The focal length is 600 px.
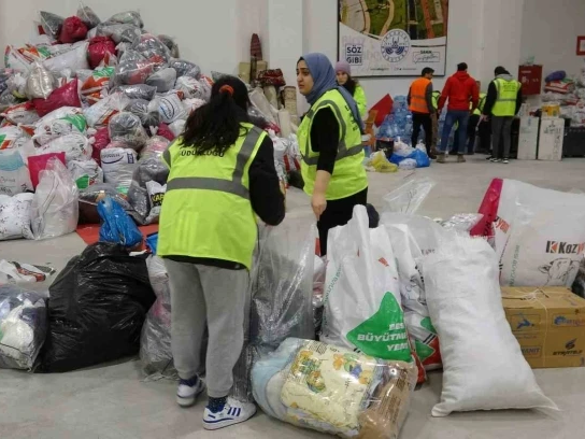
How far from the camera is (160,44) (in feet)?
24.9

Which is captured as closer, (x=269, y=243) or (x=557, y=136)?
(x=269, y=243)

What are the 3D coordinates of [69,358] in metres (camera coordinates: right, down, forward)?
(-0.91, 0.57, 2.43)

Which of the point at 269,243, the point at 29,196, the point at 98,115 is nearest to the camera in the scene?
the point at 269,243

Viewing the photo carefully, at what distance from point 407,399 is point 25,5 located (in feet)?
25.7

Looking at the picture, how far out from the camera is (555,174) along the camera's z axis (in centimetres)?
720

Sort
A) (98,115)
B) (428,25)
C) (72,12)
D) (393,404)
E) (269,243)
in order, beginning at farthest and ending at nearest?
1. (428,25)
2. (72,12)
3. (98,115)
4. (269,243)
5. (393,404)

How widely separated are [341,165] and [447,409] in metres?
1.11

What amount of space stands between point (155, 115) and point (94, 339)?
4093mm

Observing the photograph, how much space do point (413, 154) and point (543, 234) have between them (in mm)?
5570

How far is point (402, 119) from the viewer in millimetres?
9475

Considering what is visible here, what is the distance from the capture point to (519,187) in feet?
8.83

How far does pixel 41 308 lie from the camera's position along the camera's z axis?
2497mm

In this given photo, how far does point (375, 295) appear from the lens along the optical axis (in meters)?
2.21

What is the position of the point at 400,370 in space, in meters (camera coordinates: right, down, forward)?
(0.36, 0.51, 2.05)

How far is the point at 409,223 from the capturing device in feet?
8.66

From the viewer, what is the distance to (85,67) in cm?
747

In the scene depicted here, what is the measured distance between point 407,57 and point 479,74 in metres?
1.24

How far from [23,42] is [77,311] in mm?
6715

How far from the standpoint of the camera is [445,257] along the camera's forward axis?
2331mm

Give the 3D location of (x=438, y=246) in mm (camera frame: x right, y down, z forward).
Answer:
(587, 111, 2450)

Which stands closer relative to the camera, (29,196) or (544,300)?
(544,300)

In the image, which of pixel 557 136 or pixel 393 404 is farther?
pixel 557 136
